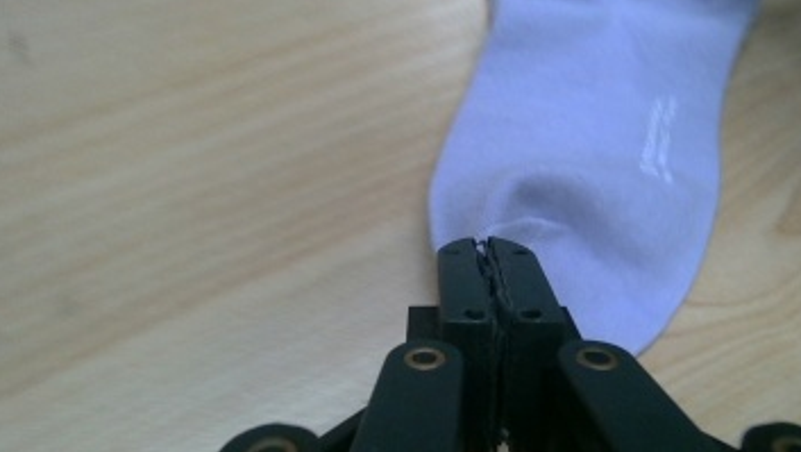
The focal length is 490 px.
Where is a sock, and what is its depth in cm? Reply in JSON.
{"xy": [577, 173], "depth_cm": 13.1}
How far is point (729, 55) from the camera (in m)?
0.173
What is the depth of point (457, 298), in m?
0.082
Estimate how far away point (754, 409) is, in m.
0.120
